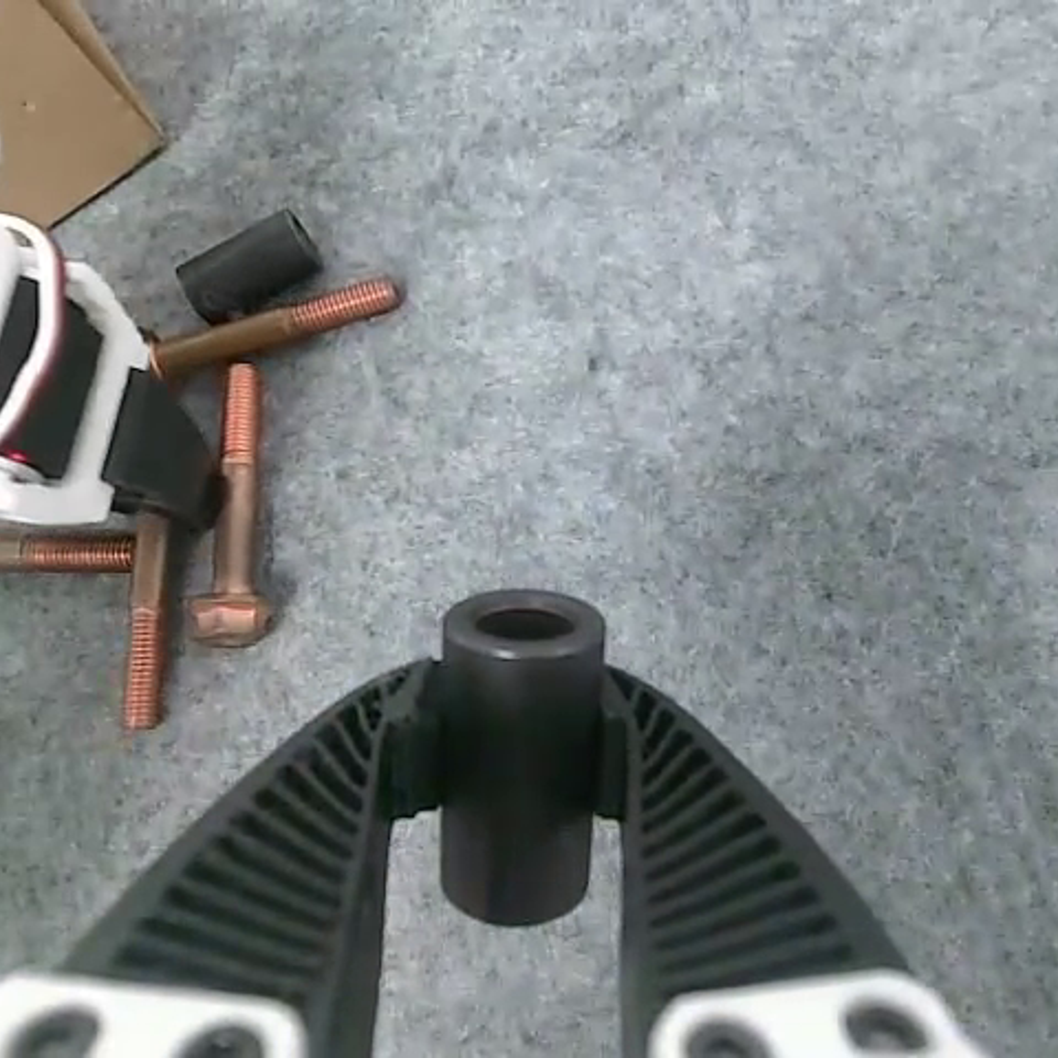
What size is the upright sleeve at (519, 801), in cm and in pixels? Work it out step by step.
Physical size ≈ 4.1 cm
Edge pixels: (516, 927), (526, 589)
Size in the image = √((526 - 516)² + (927 - 589)²) = 338 px
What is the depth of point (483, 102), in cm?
28.3
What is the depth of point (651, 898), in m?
0.090
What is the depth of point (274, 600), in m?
0.254
